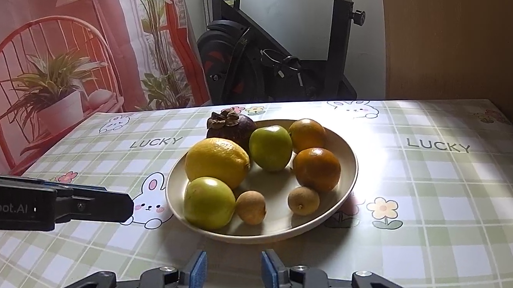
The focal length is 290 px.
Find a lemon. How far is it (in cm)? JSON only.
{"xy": [222, 159], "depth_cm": 25.6}
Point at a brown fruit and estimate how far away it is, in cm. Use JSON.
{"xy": [316, 166], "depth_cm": 23.6}
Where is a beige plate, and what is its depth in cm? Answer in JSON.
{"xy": [282, 220], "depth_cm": 24.3}
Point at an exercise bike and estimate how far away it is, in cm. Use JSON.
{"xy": [247, 67], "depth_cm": 113.0}
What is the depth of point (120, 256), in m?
0.253
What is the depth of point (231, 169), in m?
0.257
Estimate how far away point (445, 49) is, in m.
0.365
